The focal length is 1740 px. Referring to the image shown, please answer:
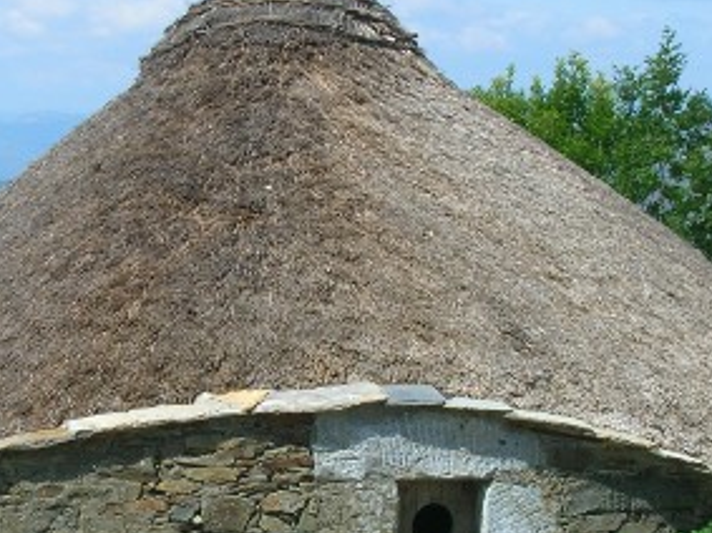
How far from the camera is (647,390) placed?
53.7ft

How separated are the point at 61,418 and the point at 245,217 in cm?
296

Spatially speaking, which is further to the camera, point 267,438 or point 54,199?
point 54,199

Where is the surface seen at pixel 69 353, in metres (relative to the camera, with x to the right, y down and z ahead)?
(-2.60, 0.79, 15.63)

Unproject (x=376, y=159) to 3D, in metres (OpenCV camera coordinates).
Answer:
(0.21, -1.11, 18.05)

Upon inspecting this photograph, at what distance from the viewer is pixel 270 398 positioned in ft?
48.2

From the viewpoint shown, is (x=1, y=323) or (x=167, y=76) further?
(x=167, y=76)

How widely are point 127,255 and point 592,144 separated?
24.8 m

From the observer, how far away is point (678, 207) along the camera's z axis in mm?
37028

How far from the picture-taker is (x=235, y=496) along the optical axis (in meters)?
14.8

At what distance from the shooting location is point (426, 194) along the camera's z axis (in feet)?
59.0

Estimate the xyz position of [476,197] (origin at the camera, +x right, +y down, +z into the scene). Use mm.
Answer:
(1280, -736, 18660)

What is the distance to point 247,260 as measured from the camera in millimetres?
16235

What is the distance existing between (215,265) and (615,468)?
4.07 metres

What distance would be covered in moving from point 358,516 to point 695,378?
161 inches

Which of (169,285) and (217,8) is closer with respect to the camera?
(169,285)

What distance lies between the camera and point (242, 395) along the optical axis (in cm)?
1476

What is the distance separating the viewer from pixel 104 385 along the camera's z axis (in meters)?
15.2

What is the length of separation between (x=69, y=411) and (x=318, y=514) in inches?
91.8

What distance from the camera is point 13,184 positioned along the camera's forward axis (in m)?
20.8

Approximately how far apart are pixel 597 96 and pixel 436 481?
26.8 metres
